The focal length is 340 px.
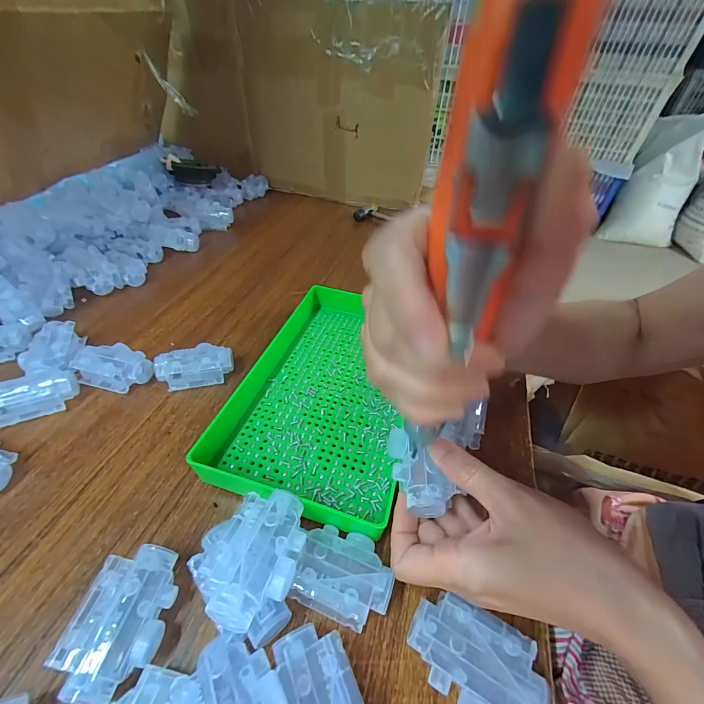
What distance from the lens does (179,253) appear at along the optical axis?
51.1cm

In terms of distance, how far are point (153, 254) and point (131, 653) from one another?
0.47 metres

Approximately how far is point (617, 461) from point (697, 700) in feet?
2.46

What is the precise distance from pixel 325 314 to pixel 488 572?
30.3cm

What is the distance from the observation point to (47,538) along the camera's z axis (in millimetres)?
233

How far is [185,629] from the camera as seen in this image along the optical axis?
0.20 m

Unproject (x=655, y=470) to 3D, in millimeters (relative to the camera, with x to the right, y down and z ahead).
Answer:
(604, 235, 672)

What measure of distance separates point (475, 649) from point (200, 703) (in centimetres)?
13.9

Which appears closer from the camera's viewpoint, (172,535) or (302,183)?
(172,535)

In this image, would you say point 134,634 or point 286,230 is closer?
point 134,634

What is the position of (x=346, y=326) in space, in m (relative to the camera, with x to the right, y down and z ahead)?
(-0.006, -0.029, 0.395)

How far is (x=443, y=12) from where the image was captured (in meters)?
0.46

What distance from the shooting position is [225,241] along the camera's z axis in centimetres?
57.1

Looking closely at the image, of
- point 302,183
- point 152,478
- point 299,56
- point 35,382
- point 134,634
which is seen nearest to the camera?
point 134,634

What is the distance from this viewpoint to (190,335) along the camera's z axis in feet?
1.29

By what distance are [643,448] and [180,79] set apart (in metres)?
1.15

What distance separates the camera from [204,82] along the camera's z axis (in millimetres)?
613

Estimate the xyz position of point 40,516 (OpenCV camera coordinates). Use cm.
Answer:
(-22.4, 11.9, 24.3)

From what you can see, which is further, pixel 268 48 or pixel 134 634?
pixel 268 48

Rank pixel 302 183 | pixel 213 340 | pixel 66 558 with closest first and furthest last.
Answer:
pixel 66 558 → pixel 213 340 → pixel 302 183

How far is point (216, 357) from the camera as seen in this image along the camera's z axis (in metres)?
0.33

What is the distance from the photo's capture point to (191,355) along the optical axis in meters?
0.33

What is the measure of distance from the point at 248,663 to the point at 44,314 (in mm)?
425
